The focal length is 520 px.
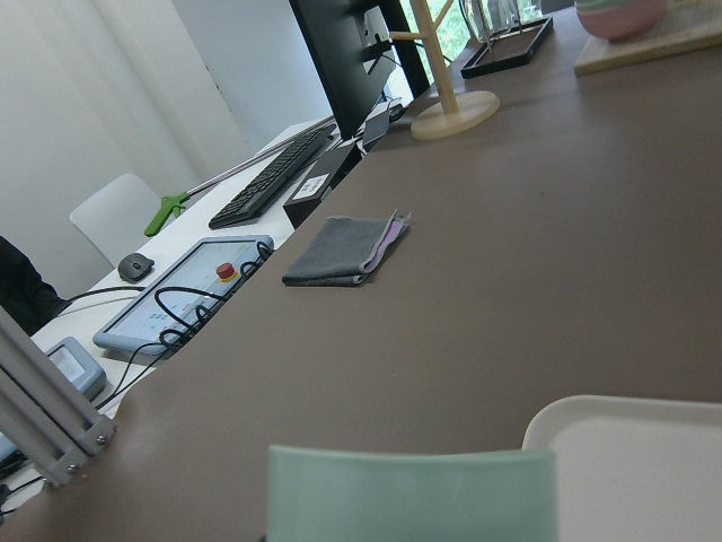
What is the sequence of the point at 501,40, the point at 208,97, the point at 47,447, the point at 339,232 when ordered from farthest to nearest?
the point at 208,97, the point at 501,40, the point at 339,232, the point at 47,447

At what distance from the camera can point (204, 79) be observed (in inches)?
91.96

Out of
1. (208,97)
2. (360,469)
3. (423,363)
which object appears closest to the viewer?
(360,469)

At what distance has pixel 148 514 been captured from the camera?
0.414m

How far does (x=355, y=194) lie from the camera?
2.543 ft

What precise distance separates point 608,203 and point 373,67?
68.8 centimetres

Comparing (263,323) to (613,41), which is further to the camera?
(613,41)

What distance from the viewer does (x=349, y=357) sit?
47.4 centimetres

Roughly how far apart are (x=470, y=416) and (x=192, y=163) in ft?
8.402

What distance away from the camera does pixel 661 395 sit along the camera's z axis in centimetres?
32.5

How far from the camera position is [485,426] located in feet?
1.174

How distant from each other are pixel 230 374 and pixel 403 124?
1.953 ft

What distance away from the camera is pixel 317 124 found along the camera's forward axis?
1535 millimetres

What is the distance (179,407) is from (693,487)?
0.427 metres

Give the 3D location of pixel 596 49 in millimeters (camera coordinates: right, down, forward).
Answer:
(365, -350, 816)

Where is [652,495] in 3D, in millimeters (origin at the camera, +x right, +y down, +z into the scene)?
(154, 117, 277)

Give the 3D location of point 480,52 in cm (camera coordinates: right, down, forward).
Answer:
(24.3, -45.4, 107.6)

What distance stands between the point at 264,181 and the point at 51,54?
172.7 centimetres

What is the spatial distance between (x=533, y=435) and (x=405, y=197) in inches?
17.10

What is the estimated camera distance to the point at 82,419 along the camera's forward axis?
1.612ft

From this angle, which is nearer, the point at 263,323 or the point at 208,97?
the point at 263,323

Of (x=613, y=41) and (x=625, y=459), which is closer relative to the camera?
(x=625, y=459)

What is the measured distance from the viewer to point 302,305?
57.9 centimetres
